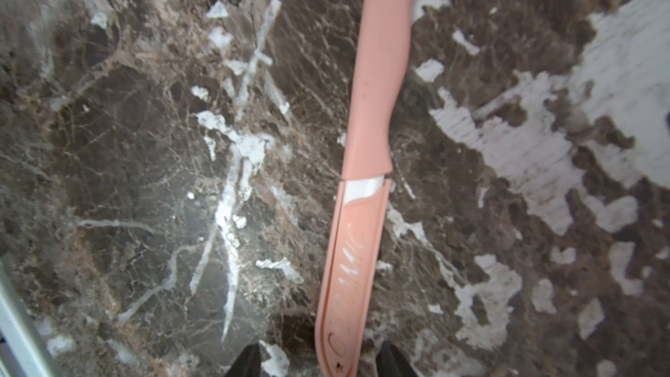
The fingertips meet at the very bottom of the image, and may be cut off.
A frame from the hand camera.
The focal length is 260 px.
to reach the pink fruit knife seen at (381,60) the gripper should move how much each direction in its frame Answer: Looks like 2.2 cm right, 9.1 cm up and 4.5 cm forward.
